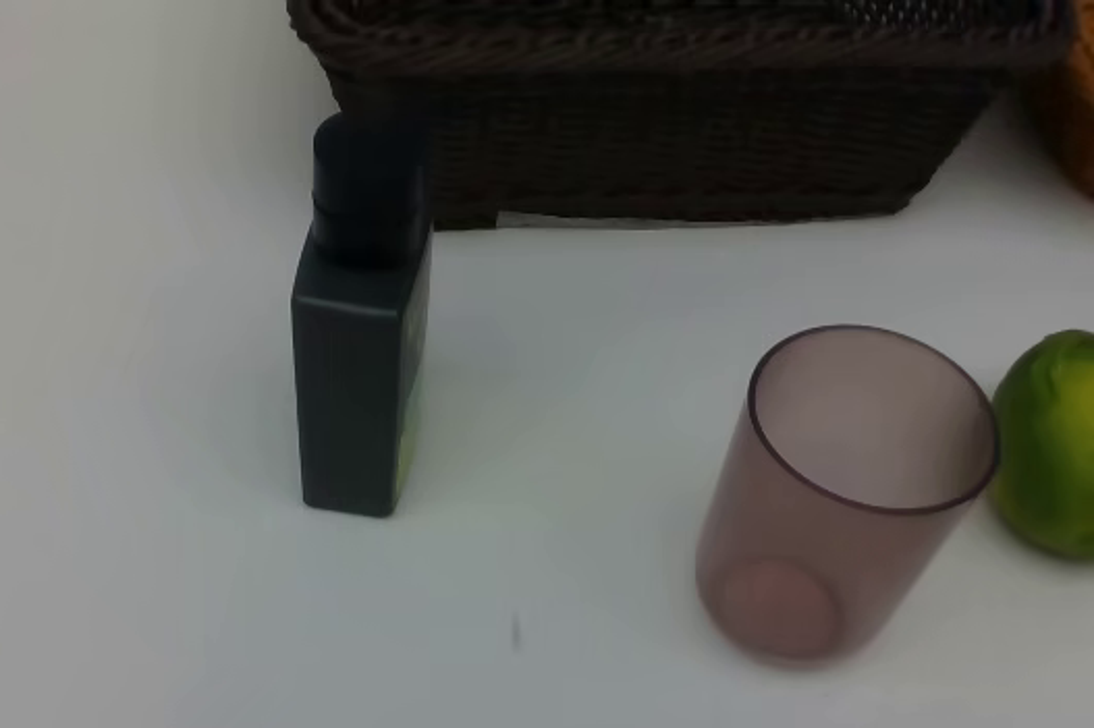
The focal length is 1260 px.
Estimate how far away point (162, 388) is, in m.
0.486
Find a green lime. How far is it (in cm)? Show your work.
Position in the image: (1051, 444)
Opposite edges: (1042, 341), (1042, 550)
Size in pixels = 550 - 341 = 209 px
Actual size: about 7.4 cm
Distance from the camera = focal length * actual size / size in pixels = 1260 * 7.4 / 209 = 44.6 cm
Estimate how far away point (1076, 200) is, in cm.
57.4
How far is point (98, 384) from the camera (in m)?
0.486
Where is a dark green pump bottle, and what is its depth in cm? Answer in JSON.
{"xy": [364, 345], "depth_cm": 37.5}
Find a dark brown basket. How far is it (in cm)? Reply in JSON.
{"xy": [657, 125], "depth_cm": 49.7}
